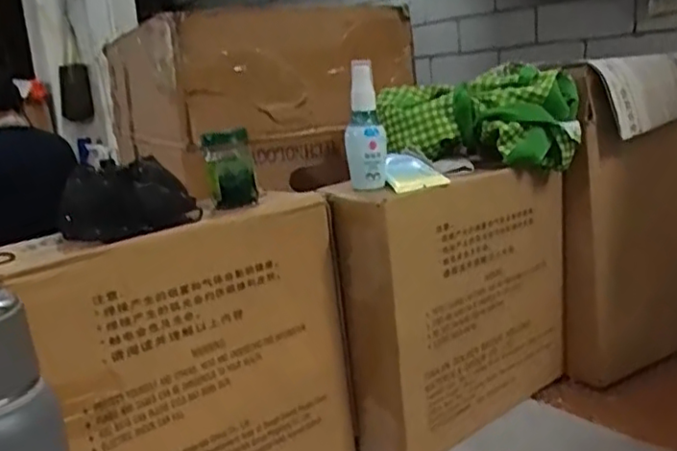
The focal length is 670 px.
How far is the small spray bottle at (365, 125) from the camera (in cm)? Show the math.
Edges: (365, 59), (365, 190)
True span: about 12.4 cm
Apparent span = 190 - 59 = 131 px
Depth = focal length * true span / apparent span = 670 * 12.4 / 131 = 63.4 cm
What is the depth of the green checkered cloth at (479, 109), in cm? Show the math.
Edges: (376, 106), (580, 125)
True span: about 22.3 cm
Apparent span = sqrt((580 - 376)^2 + (125 - 106)^2) = 205 px
Depth = focal length * true span / apparent span = 670 * 22.3 / 205 = 72.9 cm
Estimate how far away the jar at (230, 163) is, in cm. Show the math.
Edges: (222, 130), (240, 207)
True span: about 7.0 cm
Apparent span = sqrt((240 - 222)^2 + (207 - 130)^2) = 79 px
Depth = focal length * true span / apparent span = 670 * 7.0 / 79 = 59.4 cm
